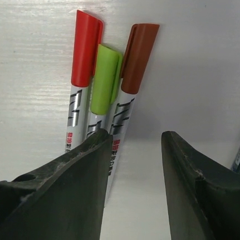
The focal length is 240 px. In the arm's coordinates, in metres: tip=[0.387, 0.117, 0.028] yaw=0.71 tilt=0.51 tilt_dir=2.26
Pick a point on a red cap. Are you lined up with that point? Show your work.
Red cap: at (86, 48)
Going straight down, the gripper lands at: (135, 125)
Offset right in the image ≈ -0.027 m
Offset up in the image ≈ 0.053 m
Image right, in the arm's axes = (cos(yaw), sin(yaw)) = (cos(0.71), sin(0.71)) = (0.758, 0.652)
Image up, in the arm's axes = (-sin(yaw), cos(yaw)) = (-0.652, 0.758)
Move = offset right * image right + offset up * image up = -0.027 * (0.758, 0.652) + 0.053 * (-0.652, 0.758) = (-0.055, 0.023) m
New position = tip + move = (0.387, 0.117) + (-0.055, 0.023) = (0.332, 0.140) m
Distance to move = sqrt((-0.055)^2 + 0.023^2) = 0.060 m
Lined up (within 0.02 m)? 0.060 >= 0.02, so no
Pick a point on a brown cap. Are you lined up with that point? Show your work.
Brown cap: at (138, 56)
Going straight down, the gripper lands at: (135, 125)
Offset right in the image ≈ 0.001 m
Offset up in the image ≈ 0.048 m
Image right, in the arm's axes = (cos(yaw), sin(yaw)) = (cos(0.71), sin(0.71)) = (0.758, 0.652)
Image up, in the arm's axes = (-sin(yaw), cos(yaw)) = (-0.652, 0.758)
Move = offset right * image right + offset up * image up = 0.001 * (0.758, 0.652) + 0.048 * (-0.652, 0.758) = (-0.031, 0.037) m
New position = tip + move = (0.387, 0.117) + (-0.031, 0.037) = (0.356, 0.154) m
Distance to move = sqrt((-0.031)^2 + 0.037^2) = 0.048 m
Lined up (within 0.02 m)? 0.048 >= 0.02, so no
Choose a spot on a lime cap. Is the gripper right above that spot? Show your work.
Lime cap: at (104, 79)
Going straight down, the gripper lands at: (135, 125)
Offset right in the image ≈ -0.018 m
Offset up in the image ≈ 0.034 m
Image right, in the arm's axes = (cos(yaw), sin(yaw)) = (cos(0.71), sin(0.71)) = (0.758, 0.652)
Image up, in the arm's axes = (-sin(yaw), cos(yaw)) = (-0.652, 0.758)
Move = offset right * image right + offset up * image up = -0.018 * (0.758, 0.652) + 0.034 * (-0.652, 0.758) = (-0.036, 0.014) m
New position = tip + move = (0.387, 0.117) + (-0.036, 0.014) = (0.351, 0.131) m
Distance to move = sqrt((-0.036)^2 + 0.014^2) = 0.039 m
Lined up (within 0.02 m)? 0.039 >= 0.02, so no
